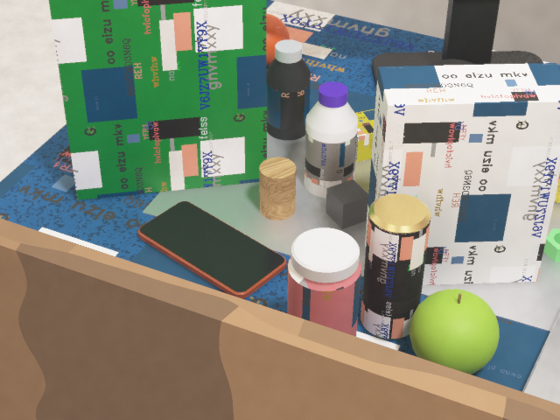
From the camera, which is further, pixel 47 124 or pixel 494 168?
pixel 47 124

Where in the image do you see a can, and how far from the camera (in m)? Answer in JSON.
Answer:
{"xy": [394, 264], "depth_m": 0.892}

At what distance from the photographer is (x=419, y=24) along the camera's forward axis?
1593 mm

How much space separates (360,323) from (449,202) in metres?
0.139

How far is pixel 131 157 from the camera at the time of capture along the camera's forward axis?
108.8cm

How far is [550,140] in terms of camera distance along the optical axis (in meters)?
0.909

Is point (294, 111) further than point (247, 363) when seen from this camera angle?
Yes

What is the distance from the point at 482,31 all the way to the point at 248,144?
1.116ft

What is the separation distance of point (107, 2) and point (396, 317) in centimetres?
39.7

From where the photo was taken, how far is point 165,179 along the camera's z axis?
1113 millimetres

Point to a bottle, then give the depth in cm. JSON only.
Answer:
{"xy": [288, 92], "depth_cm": 116.1}

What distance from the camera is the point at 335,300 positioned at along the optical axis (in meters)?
0.842

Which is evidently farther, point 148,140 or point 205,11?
point 148,140

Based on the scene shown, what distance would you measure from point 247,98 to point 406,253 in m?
0.277

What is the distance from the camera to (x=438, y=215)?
95.5 centimetres

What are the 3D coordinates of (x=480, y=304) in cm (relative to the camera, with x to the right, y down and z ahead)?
(17.3, 8.1, 89.4)

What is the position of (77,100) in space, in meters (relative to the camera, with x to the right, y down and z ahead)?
(-0.201, -0.109, 1.034)

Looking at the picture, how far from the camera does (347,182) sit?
108.5 centimetres

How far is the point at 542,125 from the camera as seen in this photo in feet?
2.948
